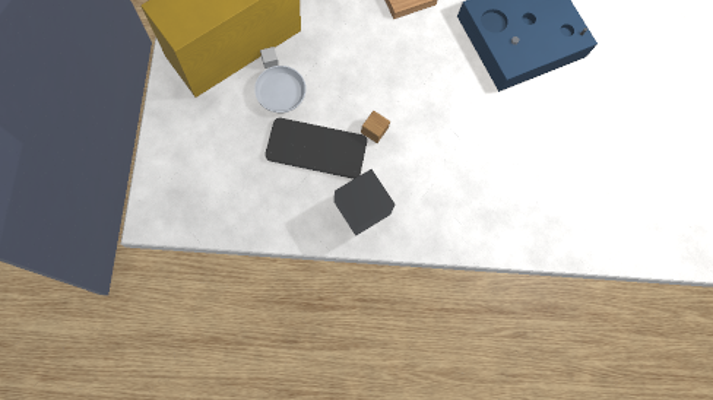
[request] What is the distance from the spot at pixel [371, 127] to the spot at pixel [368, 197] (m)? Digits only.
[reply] 0.118
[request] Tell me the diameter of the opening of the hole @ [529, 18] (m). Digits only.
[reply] 0.021
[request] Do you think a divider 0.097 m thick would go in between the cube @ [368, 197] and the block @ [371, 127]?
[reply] No.
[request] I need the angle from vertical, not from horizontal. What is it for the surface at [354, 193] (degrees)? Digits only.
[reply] 90
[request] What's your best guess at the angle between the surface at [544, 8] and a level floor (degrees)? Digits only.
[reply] 0
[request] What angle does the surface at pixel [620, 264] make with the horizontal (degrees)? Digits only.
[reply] 0
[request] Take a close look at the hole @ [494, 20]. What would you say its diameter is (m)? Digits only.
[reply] 0.041
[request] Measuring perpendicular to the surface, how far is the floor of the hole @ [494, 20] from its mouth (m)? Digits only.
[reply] 0.010
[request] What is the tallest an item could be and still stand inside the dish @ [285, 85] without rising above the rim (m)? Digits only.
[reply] 0.011
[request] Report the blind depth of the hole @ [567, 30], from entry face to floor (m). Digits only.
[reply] 0.011
